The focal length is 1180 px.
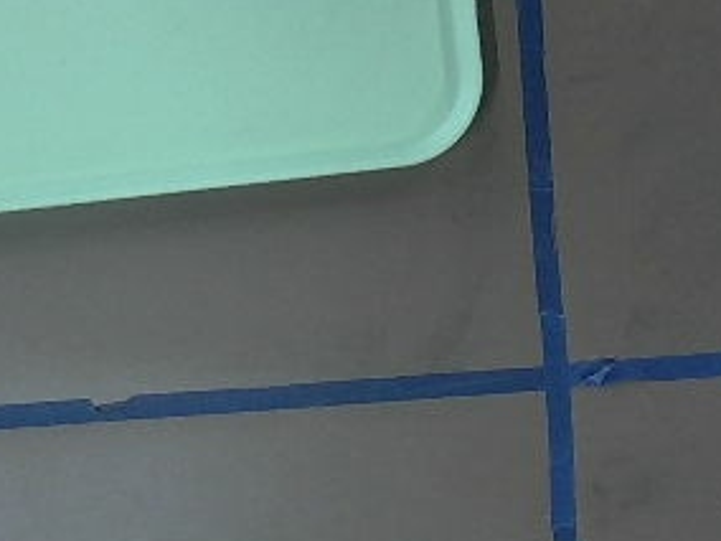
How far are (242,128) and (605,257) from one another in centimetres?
15.6

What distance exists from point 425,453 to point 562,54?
0.563 ft

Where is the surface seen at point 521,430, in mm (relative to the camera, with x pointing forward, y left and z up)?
(481, -66, -66)

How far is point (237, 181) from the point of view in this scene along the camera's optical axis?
475mm

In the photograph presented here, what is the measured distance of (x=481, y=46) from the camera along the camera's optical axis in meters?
0.474

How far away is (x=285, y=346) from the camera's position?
48.5 centimetres

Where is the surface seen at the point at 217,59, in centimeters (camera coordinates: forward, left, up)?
(47.9, 5.7, 8.4)

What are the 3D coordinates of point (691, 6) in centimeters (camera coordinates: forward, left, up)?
(47.0, -13.3, 10.6)

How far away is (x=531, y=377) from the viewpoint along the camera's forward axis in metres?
0.480

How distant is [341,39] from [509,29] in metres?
0.067

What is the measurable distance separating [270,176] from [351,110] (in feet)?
0.138

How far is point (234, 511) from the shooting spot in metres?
0.489

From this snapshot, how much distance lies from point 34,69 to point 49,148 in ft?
0.104

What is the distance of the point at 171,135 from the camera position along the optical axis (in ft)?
1.579

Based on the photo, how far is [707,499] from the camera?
478 millimetres

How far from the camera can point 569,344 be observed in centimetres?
47.8

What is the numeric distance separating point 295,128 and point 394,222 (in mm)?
55

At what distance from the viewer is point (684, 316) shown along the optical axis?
18.71 inches
